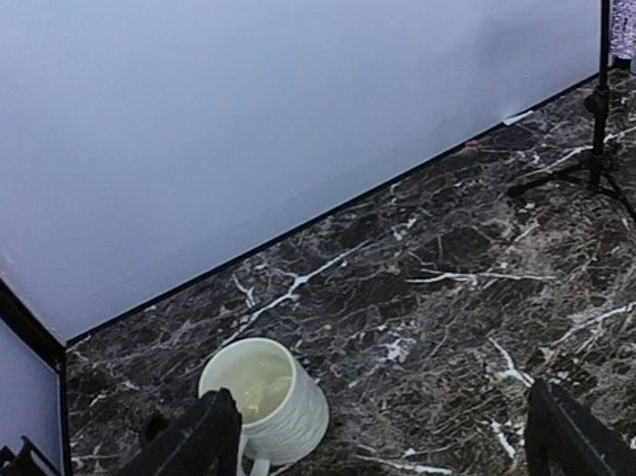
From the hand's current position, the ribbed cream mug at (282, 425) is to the left.
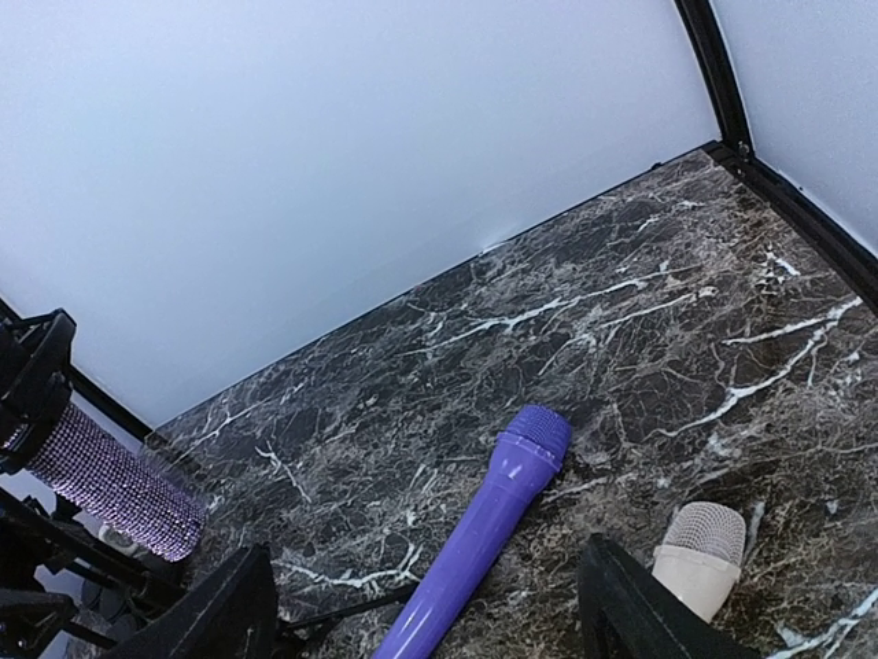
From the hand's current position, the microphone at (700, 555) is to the right.
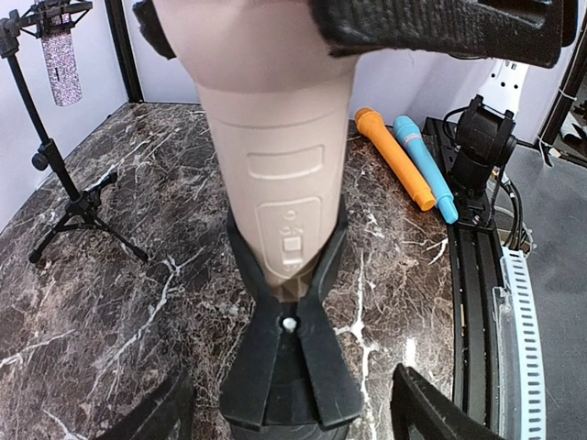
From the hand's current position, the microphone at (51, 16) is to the left.
